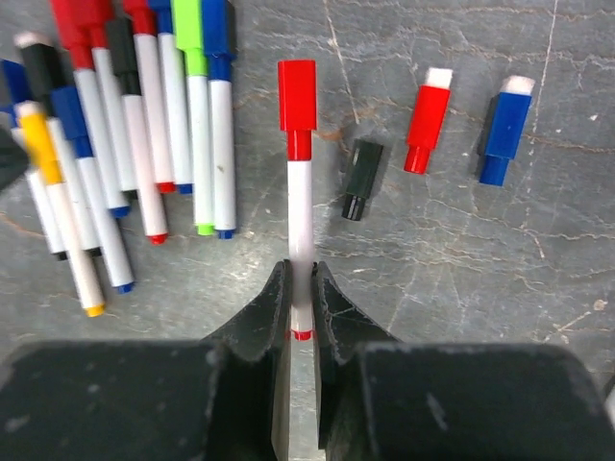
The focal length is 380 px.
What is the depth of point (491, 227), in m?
0.158
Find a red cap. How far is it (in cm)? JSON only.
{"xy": [144, 18], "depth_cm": 16.6}
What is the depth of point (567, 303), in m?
0.157
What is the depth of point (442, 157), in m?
0.158
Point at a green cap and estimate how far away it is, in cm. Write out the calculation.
Location: (184, 37)
Opposite edges: (176, 38), (202, 36)
Span in the image = √((202 − 176)² + (38 − 36)²) = 26 px
Real span ≈ 1.2 cm
Depth = focal length × real span / span in the image = 380 × 1.2 / 26 = 17.5 cm
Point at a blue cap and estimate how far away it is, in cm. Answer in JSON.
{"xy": [165, 18], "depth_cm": 16.3}
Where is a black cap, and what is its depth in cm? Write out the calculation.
Location: (361, 170)
Opposite edges: (348, 218), (369, 142)
Span in the image = √((369 − 348)² + (218 − 142)²) = 79 px
Real span ≈ 3.3 cm
Depth = focal length × real span / span in the image = 380 × 3.3 / 79 = 15.9 cm
